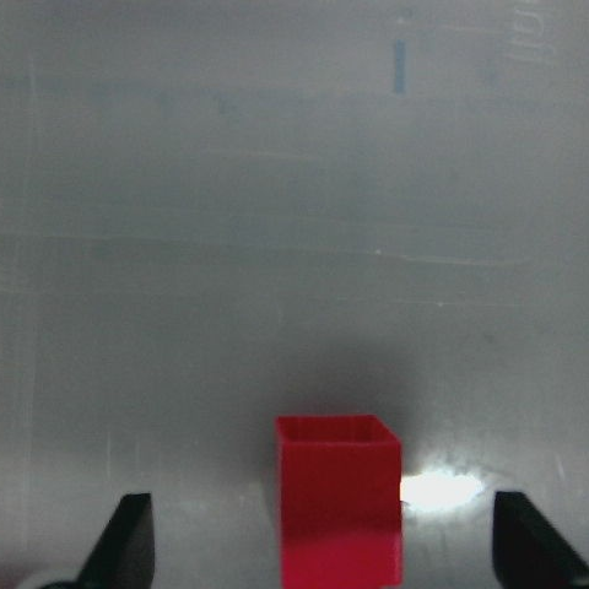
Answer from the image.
How far are the tips of the gripper jaws from the red block in inches? 1
